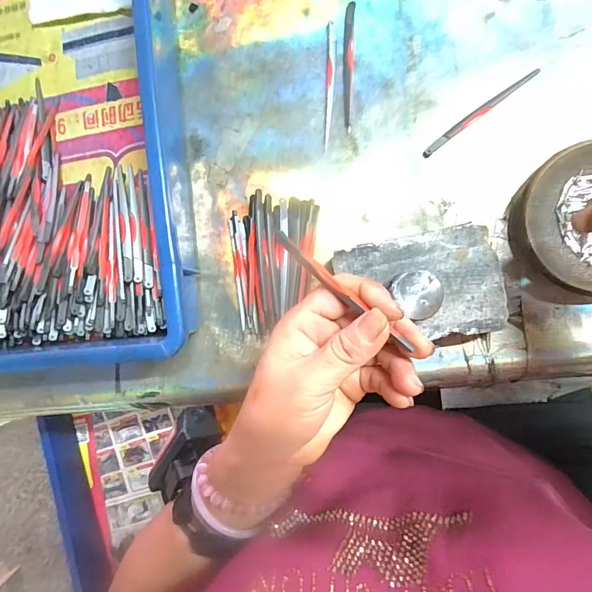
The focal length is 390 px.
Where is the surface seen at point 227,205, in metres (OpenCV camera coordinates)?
(-0.062, -0.082, 0.357)

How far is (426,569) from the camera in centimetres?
21.1

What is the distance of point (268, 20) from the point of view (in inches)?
13.69

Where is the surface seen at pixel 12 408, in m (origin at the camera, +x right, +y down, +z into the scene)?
(-0.288, 0.115, 0.400)

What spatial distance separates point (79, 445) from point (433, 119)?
728mm

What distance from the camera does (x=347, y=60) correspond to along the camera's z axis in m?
0.334

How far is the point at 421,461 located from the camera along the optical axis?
317mm

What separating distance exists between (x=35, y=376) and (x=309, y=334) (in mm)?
304

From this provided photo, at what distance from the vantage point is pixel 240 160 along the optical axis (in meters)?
0.352

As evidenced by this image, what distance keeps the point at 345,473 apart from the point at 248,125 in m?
0.306

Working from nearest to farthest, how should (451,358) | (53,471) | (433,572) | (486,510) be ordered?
(433,572), (486,510), (451,358), (53,471)

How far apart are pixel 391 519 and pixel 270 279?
0.196 m

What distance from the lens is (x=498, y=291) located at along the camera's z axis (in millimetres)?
281

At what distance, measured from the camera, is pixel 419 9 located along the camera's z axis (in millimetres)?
326

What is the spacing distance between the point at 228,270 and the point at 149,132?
12.8cm

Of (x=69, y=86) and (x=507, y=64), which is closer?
(x=507, y=64)

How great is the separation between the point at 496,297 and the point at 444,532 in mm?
157

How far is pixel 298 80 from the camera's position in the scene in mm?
345

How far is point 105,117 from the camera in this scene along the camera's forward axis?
37.2 centimetres

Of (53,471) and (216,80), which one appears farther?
(53,471)

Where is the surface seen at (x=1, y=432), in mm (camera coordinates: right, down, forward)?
(-764, 353, 1018)

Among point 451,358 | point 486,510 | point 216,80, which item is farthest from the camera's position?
point 216,80
